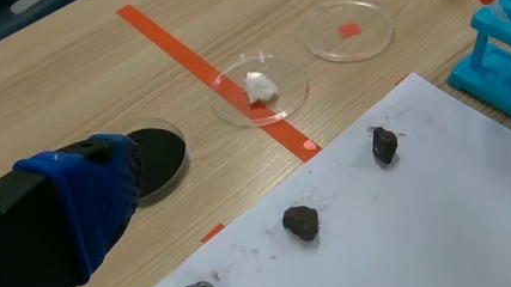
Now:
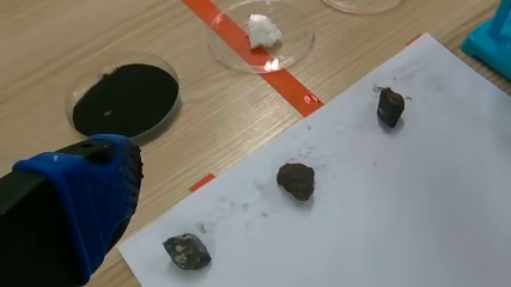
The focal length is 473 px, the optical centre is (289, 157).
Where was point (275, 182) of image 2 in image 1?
[282, 226]
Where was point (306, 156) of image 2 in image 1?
[309, 198]
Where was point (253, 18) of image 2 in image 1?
[249, 76]
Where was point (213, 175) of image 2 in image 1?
[223, 224]
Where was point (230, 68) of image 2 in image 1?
[232, 124]
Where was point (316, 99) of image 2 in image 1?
[314, 145]
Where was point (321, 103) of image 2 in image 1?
[319, 148]
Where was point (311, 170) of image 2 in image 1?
[315, 211]
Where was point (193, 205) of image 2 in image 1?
[206, 254]
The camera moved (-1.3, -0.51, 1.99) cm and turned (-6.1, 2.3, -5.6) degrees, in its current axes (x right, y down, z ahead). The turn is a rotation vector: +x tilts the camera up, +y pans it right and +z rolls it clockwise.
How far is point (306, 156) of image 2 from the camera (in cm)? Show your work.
Same point in image 1: (309, 198)
Lens distortion: small
Corrected for the turn = (309, 198) rotated by (6.1, -2.3, 5.6) degrees = (288, 148)
Parallax in x = 288 - 306 = -18 px
Pixels from centre = 288 - 289 = -1 px
Depth = (focal length * move right - pixels from centre * move ahead) / parallax = (473 * (-1.3) - (-1) * 1.99) / (-18) = (-614.9 - (-1.99)) / (-18) = -612.91 / (-18) = 34.1 cm
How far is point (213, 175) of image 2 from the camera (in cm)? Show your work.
Same point in image 1: (223, 224)
Lens distortion: small
Corrected for the turn = (223, 224) rotated by (6.1, -2.3, 5.6) degrees = (200, 166)
Parallax in x = 200 - 213 = -13 px
Pixels from centre = 200 - 289 = -89 px
Depth = (focal length * move right - pixels from centre * move ahead) / parallax = (473 * (-1.3) - (-89) * 1.99) / (-13) = (-614.9 - (-177.11)) / (-13) = -437.79 / (-13) = 33.7 cm
